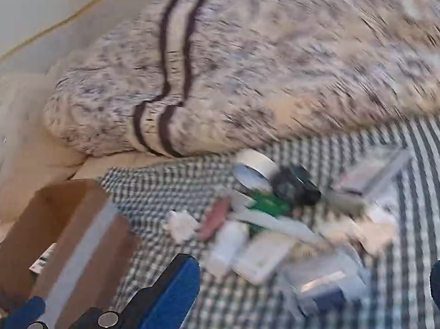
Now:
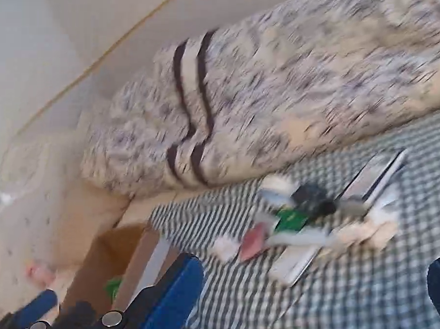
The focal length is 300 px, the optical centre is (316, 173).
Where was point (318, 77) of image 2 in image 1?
[317, 57]
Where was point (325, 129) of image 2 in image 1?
[316, 112]
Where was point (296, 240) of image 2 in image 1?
[272, 230]
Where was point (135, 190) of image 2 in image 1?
[93, 146]
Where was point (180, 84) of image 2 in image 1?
[164, 40]
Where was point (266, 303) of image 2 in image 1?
[224, 301]
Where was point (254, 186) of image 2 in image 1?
[225, 161]
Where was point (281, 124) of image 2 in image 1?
[268, 99]
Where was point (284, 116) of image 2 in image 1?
[272, 91]
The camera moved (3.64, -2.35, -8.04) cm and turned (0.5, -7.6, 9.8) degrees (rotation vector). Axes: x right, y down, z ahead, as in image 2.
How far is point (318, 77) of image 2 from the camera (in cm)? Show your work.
Same point in image 1: (317, 57)
Lens distortion: too large to triangulate
Depth ≈ 72.6 cm
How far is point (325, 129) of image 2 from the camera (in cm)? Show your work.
Same point in image 1: (316, 112)
Lens distortion: small
Corrected for the turn = (316, 112) rotated by (-0.5, 7.6, -9.8) degrees = (346, 112)
Parallax in x = 346 − 325 = 21 px
Pixels from centre = 346 − 316 = 30 px
Depth = (focal length × move right − pixels from centre × move ahead) / parallax = (300 × 3.64 − 30 × (-8.04)) / 21 = (1092 − (-241.2)) / 21 = 1333.2 / 21 = 63.5 cm
